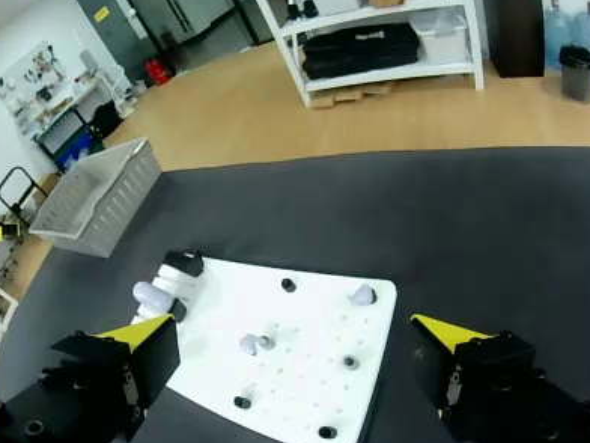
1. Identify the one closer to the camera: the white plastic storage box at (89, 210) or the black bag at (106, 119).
the white plastic storage box
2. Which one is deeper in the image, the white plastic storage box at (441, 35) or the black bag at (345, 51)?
the black bag
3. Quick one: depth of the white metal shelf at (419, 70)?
166.3 centimeters
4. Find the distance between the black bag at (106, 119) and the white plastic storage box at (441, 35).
427.9 centimeters
